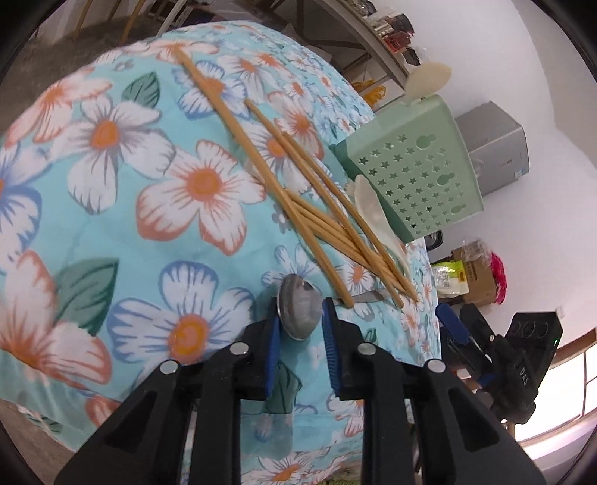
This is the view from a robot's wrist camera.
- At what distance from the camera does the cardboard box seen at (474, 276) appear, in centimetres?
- 133.4 cm
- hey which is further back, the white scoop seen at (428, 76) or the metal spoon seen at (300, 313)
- The white scoop
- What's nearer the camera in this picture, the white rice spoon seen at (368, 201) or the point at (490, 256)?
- The white rice spoon seen at (368, 201)
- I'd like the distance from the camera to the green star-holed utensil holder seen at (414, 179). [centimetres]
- 22.7 cm
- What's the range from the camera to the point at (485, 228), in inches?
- 64.2 in
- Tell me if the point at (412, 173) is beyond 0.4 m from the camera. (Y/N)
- N
